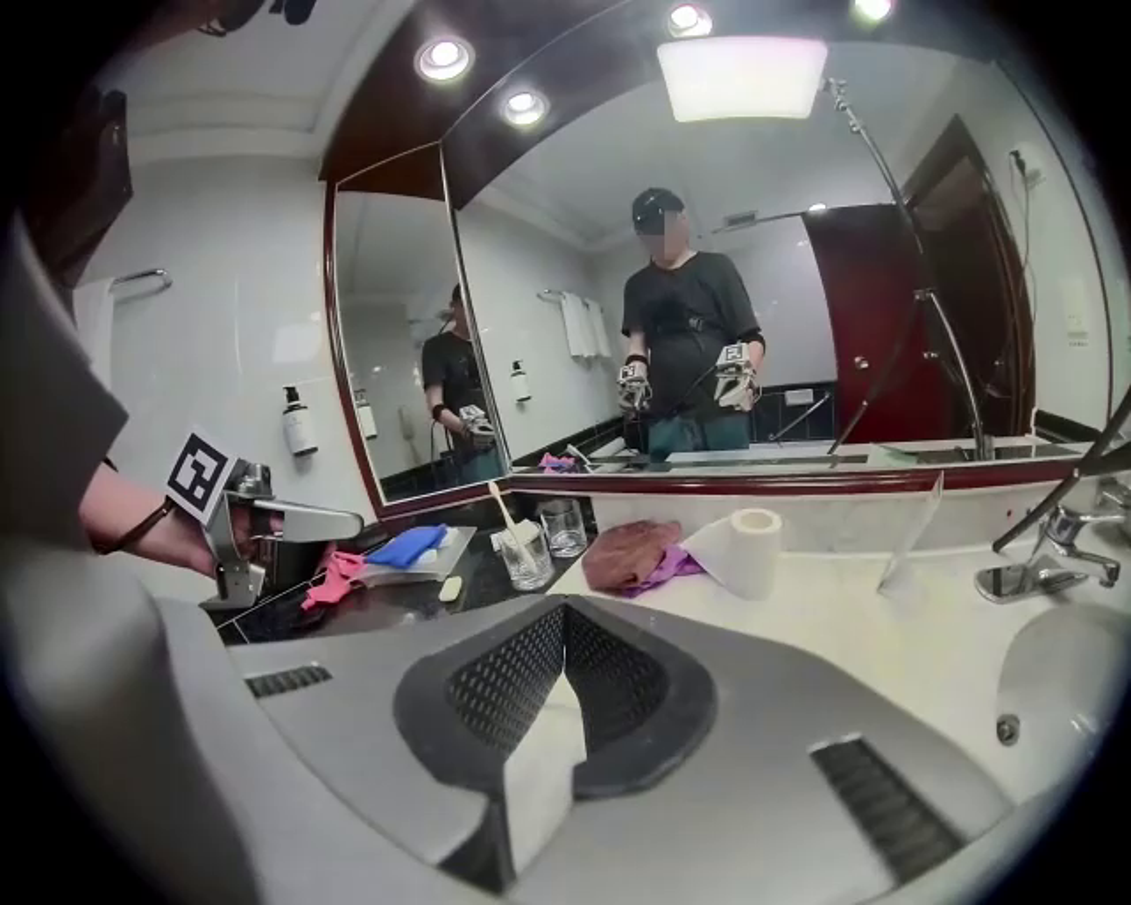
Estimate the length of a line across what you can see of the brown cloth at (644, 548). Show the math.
True size ≈ 16.2 cm
Edges: (585, 572), (679, 535)
Apparent size = sqrt((679 - 585)^2 + (572 - 535)^2) = 101 px
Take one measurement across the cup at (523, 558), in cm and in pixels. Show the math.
True size ≈ 7.0 cm
Edges: (507, 563), (547, 552)
Apparent size = sqrt((547 - 507)^2 + (563 - 552)^2) = 41 px
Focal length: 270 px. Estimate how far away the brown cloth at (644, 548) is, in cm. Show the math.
Distance from the camera = focal length * true size / apparent size = 270 * 16.2 / 101 = 43.3 cm
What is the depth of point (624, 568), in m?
0.351
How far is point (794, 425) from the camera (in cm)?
187.8
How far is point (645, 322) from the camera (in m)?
0.951
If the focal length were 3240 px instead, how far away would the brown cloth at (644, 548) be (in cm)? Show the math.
Distance from the camera = focal length * true size / apparent size = 3240 * 16.2 / 101 = 519.7 cm
